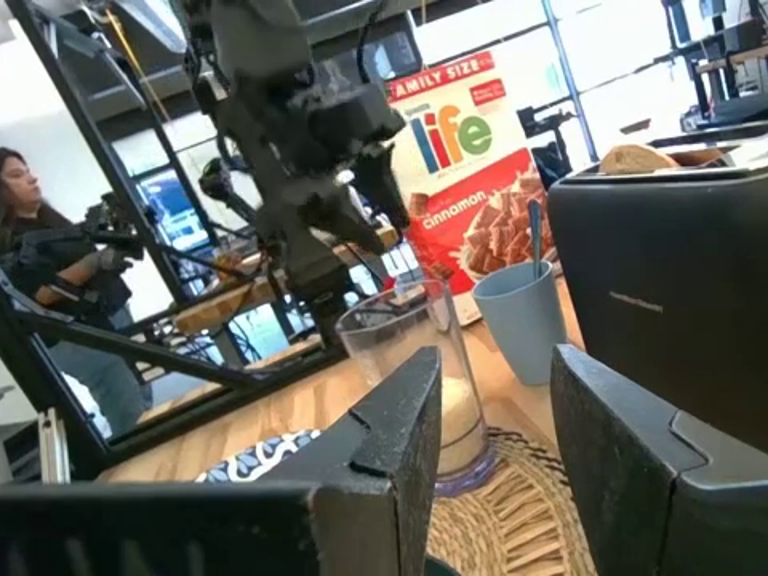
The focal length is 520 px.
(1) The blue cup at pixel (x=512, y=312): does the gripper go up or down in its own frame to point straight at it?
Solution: down
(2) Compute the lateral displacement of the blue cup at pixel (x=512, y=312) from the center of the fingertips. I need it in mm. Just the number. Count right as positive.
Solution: 36
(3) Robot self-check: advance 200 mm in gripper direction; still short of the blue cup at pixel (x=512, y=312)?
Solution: yes
